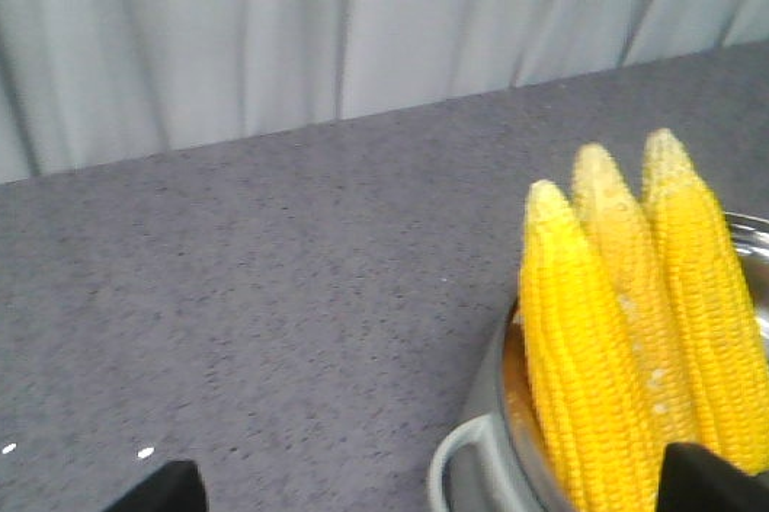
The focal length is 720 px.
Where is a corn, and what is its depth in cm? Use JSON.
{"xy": [713, 306], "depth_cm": 35.1}
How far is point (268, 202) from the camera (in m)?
0.56
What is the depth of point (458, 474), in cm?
32.8
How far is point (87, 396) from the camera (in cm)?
43.5
